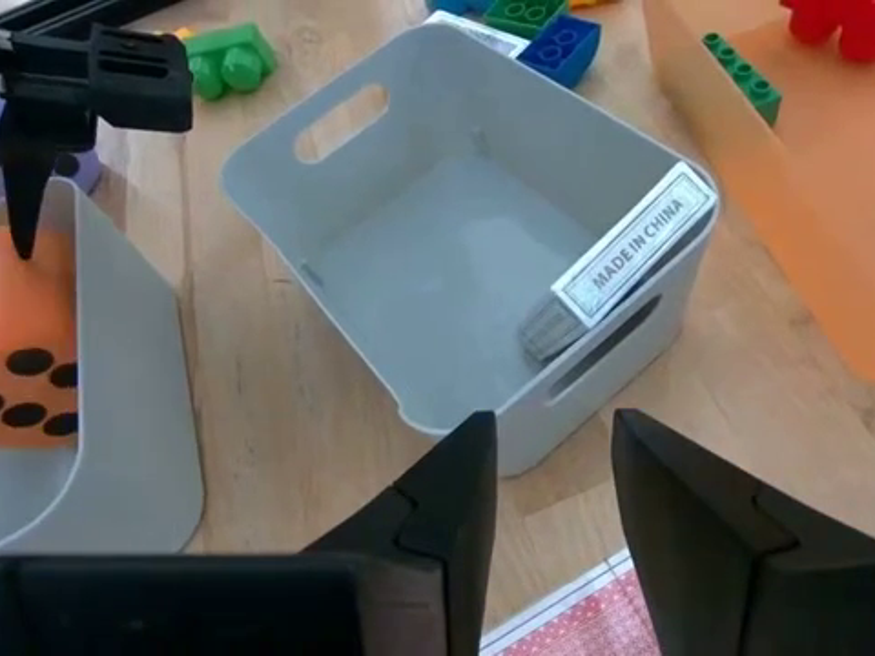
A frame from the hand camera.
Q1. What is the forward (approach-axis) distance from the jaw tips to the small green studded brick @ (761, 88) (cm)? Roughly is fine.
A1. Roughly 23 centimeters ahead of the tips.

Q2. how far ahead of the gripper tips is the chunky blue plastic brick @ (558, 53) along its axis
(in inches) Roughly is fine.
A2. Something like 12 inches.

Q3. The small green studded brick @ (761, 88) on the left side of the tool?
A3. no

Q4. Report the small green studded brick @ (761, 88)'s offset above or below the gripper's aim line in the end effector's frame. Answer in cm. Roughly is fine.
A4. For the arm to point straight at the small green studded brick @ (761, 88), its up/down shift in the gripper's own frame is 7 centimeters up.

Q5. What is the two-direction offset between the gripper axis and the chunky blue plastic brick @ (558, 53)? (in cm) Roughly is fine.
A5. In the gripper's frame, pointing the fingers straight at the chunky blue plastic brick @ (558, 53) calls for a shift of 3 centimeters to the right and 9 centimeters up.

